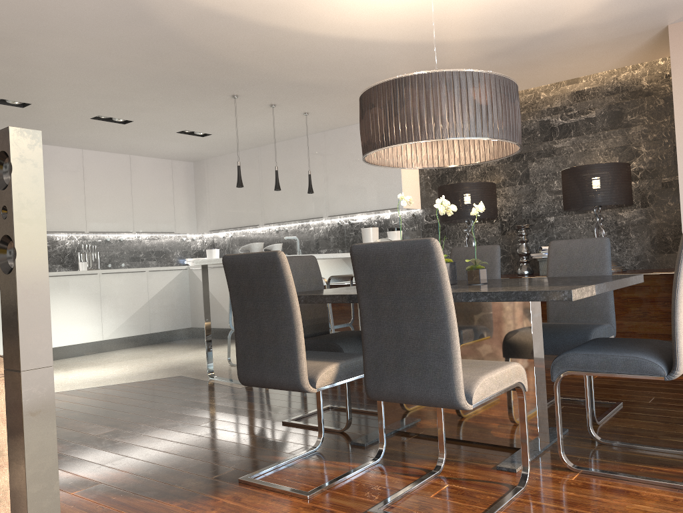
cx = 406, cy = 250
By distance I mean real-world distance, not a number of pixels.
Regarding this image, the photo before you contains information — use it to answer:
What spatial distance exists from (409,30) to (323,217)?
3359mm

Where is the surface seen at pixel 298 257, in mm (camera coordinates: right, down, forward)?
(-659, 42, 3594)

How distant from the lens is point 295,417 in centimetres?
345

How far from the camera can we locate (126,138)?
6822 millimetres

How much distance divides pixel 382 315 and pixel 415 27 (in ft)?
8.88

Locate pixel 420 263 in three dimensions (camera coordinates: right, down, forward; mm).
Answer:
(47, 41, 1893)

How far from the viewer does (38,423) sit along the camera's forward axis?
141 centimetres

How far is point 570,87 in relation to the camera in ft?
18.7

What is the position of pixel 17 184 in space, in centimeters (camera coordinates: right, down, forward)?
(-93, -16, 140)

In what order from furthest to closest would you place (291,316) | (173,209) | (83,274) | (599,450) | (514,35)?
1. (173,209)
2. (83,274)
3. (514,35)
4. (599,450)
5. (291,316)

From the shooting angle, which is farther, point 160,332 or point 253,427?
point 160,332

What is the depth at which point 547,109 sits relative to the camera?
5.83 m

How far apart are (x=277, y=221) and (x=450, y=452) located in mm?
5350

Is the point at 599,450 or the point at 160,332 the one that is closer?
the point at 599,450

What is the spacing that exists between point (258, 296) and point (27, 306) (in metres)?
1.01

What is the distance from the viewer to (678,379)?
12.8 ft

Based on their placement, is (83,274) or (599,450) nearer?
(599,450)

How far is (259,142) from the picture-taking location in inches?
294

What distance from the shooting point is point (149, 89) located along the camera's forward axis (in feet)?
16.6

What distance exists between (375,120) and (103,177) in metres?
6.01

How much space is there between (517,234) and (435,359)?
3916 mm

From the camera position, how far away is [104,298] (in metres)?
7.10

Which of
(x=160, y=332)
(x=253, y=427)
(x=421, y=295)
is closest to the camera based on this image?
(x=421, y=295)
